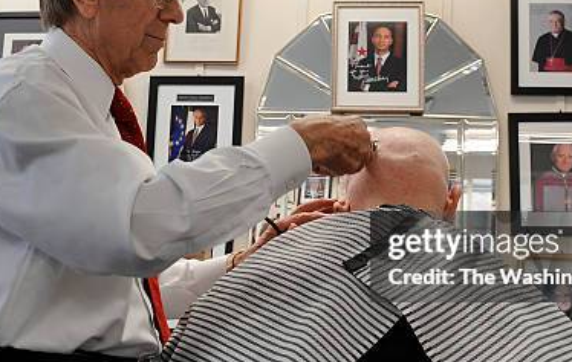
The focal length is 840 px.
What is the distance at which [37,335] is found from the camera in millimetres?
1119

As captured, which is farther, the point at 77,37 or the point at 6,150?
the point at 77,37

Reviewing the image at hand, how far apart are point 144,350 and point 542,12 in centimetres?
268

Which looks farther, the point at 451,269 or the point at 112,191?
the point at 451,269

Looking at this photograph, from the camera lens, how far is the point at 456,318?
3.96ft

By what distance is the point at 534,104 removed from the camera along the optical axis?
337 centimetres

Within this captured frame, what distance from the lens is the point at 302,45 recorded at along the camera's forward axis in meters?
3.49

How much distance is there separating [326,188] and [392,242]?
1.95 metres

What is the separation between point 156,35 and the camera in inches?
56.5

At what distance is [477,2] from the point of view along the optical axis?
3.48 metres

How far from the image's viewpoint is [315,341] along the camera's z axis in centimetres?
118

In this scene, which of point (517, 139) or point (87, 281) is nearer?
point (87, 281)

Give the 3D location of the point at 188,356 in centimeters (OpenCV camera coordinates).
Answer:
(-14, 26, 123)

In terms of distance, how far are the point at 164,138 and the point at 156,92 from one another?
20 centimetres

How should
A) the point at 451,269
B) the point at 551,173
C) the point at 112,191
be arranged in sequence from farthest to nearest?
the point at 551,173 > the point at 451,269 > the point at 112,191

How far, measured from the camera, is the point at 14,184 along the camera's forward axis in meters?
1.08

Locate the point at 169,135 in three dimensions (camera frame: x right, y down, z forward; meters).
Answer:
(-0.49, -0.19, 3.50)

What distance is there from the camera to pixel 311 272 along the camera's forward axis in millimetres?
1267

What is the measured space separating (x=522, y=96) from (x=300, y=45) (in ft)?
3.04

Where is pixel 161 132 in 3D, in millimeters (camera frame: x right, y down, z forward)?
(-519, -204, 3500)

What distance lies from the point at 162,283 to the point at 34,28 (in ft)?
7.49

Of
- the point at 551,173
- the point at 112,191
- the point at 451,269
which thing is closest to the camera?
the point at 112,191

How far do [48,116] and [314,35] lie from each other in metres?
2.47
